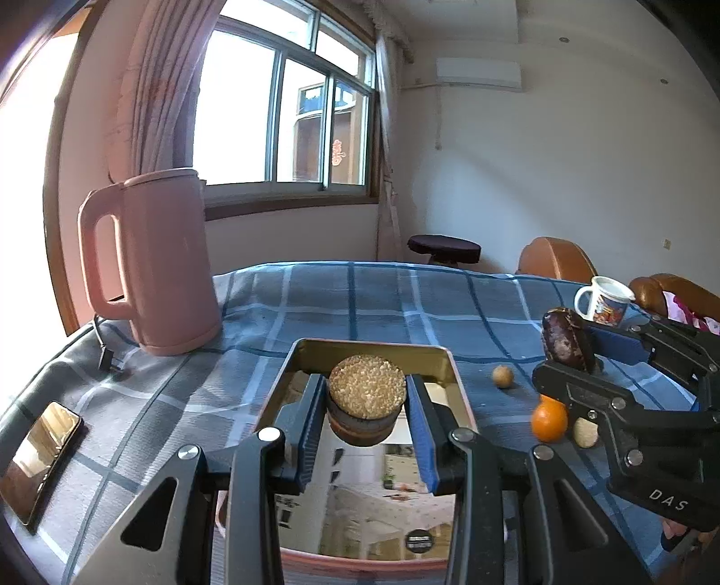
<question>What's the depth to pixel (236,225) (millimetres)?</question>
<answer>Measured from the camera, pixel (236,225) is 1149 millimetres away.</answer>
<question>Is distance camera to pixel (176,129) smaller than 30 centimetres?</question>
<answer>No</answer>
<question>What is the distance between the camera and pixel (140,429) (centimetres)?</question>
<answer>From where the picture was taken, pixel (140,429) is about 17.1 centimetres away.</answer>
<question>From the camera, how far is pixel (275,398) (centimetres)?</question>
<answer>Pixel (275,398) has a depth from the camera of 19.9 centimetres.</answer>
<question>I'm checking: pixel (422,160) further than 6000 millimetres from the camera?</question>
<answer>No</answer>
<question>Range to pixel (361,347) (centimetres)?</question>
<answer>Along the camera's viewing axis, pixel (361,347) is 26.6 centimetres out.</answer>
